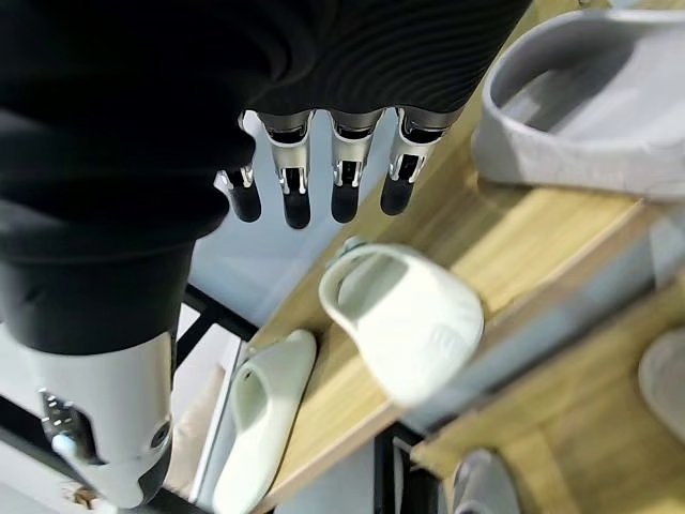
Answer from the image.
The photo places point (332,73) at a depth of 2.7in.
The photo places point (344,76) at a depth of 2.8in.
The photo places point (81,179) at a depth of 1.9in.
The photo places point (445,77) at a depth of 2.9in.
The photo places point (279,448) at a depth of 11.7in.
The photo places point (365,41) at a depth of 2.5in.
